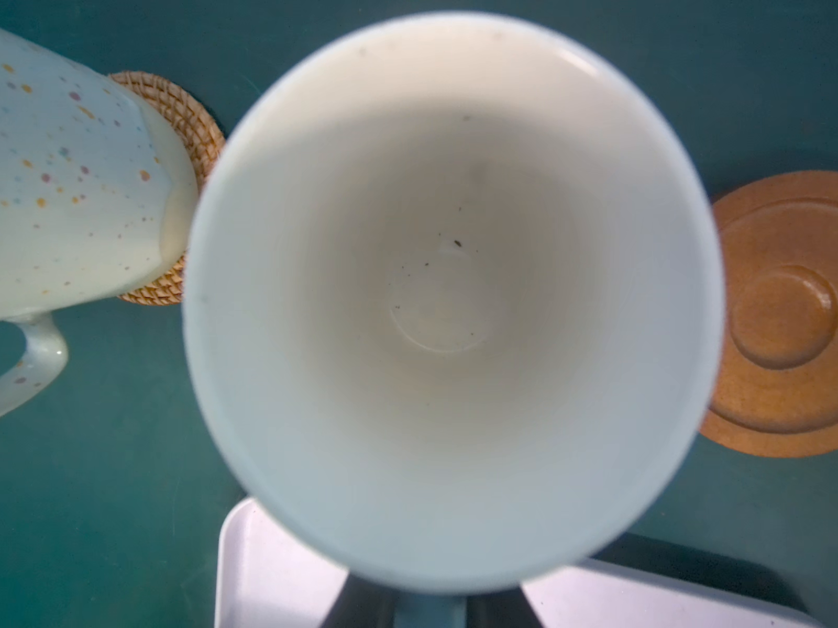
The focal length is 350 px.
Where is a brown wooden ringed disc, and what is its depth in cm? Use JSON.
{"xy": [812, 315], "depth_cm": 14.6}
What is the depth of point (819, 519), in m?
0.162
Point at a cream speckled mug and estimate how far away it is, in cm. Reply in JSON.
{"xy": [24, 179], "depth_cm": 9.5}
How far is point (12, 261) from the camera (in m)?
0.098
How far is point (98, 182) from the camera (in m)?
0.115
